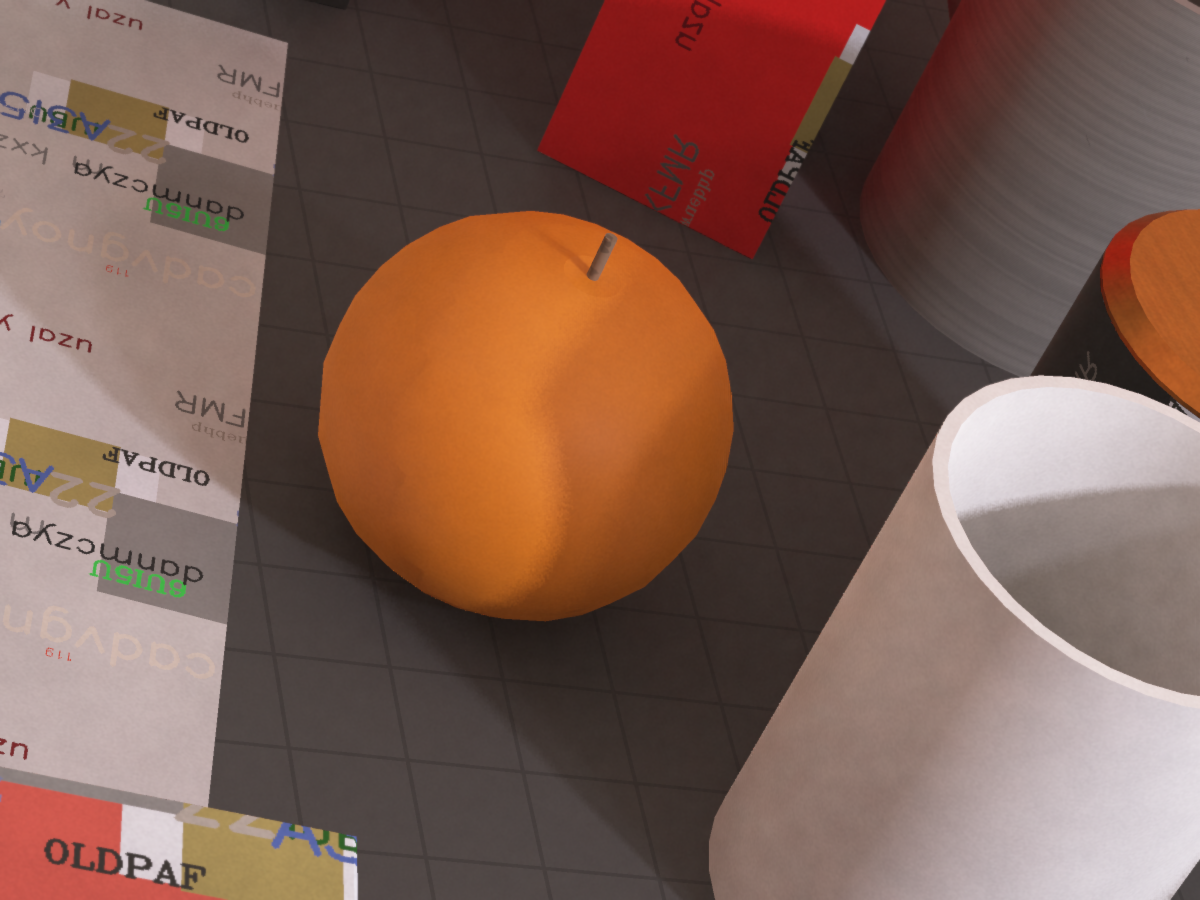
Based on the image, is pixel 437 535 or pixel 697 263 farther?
pixel 697 263

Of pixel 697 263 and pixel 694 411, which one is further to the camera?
pixel 697 263

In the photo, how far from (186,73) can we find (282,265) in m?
0.064

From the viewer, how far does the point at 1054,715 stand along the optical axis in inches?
24.26

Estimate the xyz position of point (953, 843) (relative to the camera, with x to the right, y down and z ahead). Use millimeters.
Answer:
(63, 70, 639)

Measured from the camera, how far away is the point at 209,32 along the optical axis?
32.75 inches

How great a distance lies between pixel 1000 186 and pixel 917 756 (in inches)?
8.88

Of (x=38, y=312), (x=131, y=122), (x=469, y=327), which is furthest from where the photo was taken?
(x=131, y=122)

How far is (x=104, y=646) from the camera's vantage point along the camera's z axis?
0.680 meters

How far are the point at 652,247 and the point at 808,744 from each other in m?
0.202

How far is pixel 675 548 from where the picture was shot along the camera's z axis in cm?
70.2

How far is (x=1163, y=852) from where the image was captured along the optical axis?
64.2cm

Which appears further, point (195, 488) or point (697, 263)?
point (697, 263)

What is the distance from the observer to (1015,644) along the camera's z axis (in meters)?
0.613

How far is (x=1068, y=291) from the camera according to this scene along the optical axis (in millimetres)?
833

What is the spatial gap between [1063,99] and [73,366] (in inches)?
9.18

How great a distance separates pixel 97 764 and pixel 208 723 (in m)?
0.026

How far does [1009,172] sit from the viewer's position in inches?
32.42

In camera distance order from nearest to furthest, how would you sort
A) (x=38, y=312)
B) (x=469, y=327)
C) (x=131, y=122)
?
(x=469, y=327) → (x=38, y=312) → (x=131, y=122)

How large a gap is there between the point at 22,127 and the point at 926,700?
264 millimetres

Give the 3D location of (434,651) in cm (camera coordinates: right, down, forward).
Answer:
(-3.3, 4.0, 71.1)

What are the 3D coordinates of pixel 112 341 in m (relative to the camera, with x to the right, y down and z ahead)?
(-0.101, -0.022, 0.743)

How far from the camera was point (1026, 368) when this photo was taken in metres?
0.848
